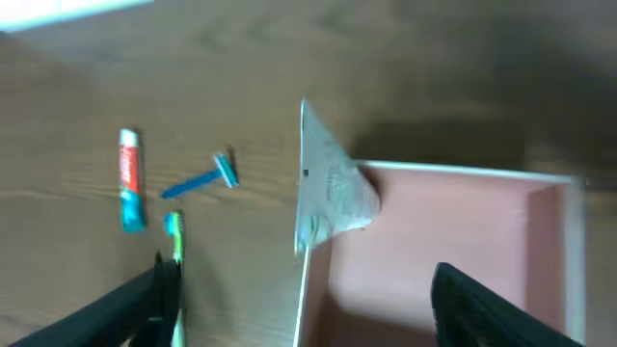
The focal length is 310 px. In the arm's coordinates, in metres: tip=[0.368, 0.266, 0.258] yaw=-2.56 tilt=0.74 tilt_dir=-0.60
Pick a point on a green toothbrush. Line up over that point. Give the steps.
Green toothbrush: pixel (174, 231)
Where the gripper would land: (386, 260)
Gap right in the picture: about -0.267 m
Gap up in the picture: about 0.031 m
Picture right, in the arm's axes = (cos(yaw), sin(yaw)) = (cos(-2.56), sin(-2.56)) = (-0.836, -0.549)
Picture up, in the arm's axes = (-sin(yaw), cos(yaw)) = (0.549, -0.836)
Move = gap right * picture right + gap up * picture up = -0.267 * (-0.836, -0.549) + 0.031 * (0.549, -0.836) = (0.240, 0.121) m
Goal = tip + move = (0.368, 0.266) + (0.240, 0.121) = (0.608, 0.387) m
Distance to move = sqrt(0.240^2 + 0.121^2) = 0.269 m
Lined up already (within 0.02 m)? 0.269 >= 0.02, so no
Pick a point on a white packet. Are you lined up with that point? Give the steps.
White packet: pixel (330, 183)
Where the gripper would land: (386, 260)
Gap right in the picture: about -0.014 m
Gap up in the picture: about 0.050 m
Picture right, in the arm's axes = (cos(yaw), sin(yaw)) = (cos(-2.56), sin(-2.56)) = (-0.836, -0.549)
Picture up, in the arm's axes = (-sin(yaw), cos(yaw)) = (0.549, -0.836)
Move = gap right * picture right + gap up * picture up = -0.014 * (-0.836, -0.549) + 0.050 * (0.549, -0.836) = (0.039, -0.034) m
Goal = tip + move = (0.368, 0.266) + (0.039, -0.034) = (0.407, 0.232) m
Distance to move = sqrt(0.039^2 + (-0.034)^2) = 0.052 m
Lined up (within 0.02 m)? 0.052 >= 0.02, so no
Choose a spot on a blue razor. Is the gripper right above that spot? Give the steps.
Blue razor: pixel (201, 180)
Where the gripper would land: (386, 260)
Gap right in the picture: about -0.236 m
Gap up in the picture: about 0.099 m
Picture right, in the arm's axes = (cos(yaw), sin(yaw)) = (cos(-2.56), sin(-2.56)) = (-0.836, -0.549)
Picture up, in the arm's axes = (-sin(yaw), cos(yaw)) = (0.549, -0.836)
Move = gap right * picture right + gap up * picture up = -0.236 * (-0.836, -0.549) + 0.099 * (0.549, -0.836) = (0.252, 0.047) m
Goal = tip + move = (0.368, 0.266) + (0.252, 0.047) = (0.620, 0.313) m
Distance to move = sqrt(0.252^2 + 0.047^2) = 0.256 m
Lined up (within 0.02 m)? 0.256 >= 0.02, so no
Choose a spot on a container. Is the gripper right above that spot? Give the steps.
Container: pixel (453, 242)
Where the gripper would land: (386, 260)
Gap right in the picture: about 0.068 m
Gap up in the picture: about 0.018 m
Picture right, in the arm's axes = (cos(yaw), sin(yaw)) = (cos(-2.56), sin(-2.56)) = (-0.836, -0.549)
Picture up, in the arm's axes = (-sin(yaw), cos(yaw)) = (0.549, -0.836)
Move = gap right * picture right + gap up * picture up = 0.068 * (-0.836, -0.549) + 0.018 * (0.549, -0.836) = (-0.047, -0.052) m
Goal = tip + move = (0.368, 0.266) + (-0.047, -0.052) = (0.321, 0.214) m
Distance to move = sqrt((-0.047)^2 + (-0.052)^2) = 0.070 m
Lined up (within 0.02 m)? 0.070 >= 0.02, so no
